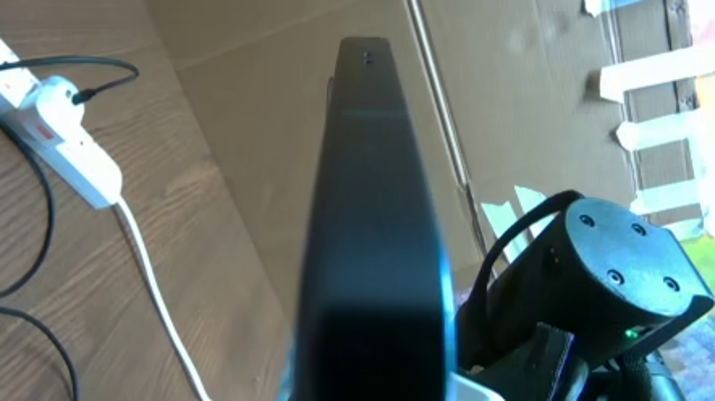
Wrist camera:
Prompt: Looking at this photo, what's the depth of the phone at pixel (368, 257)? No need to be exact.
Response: 6 centimetres.

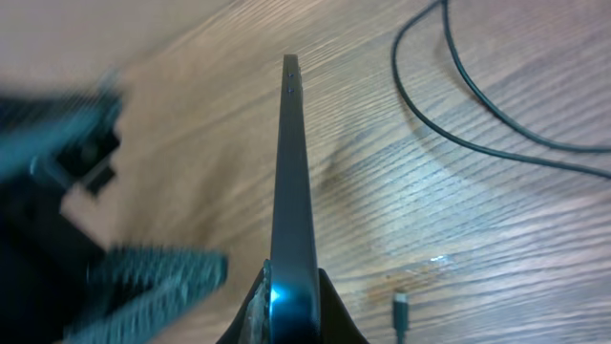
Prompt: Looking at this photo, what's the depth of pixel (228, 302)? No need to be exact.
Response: 30 centimetres.

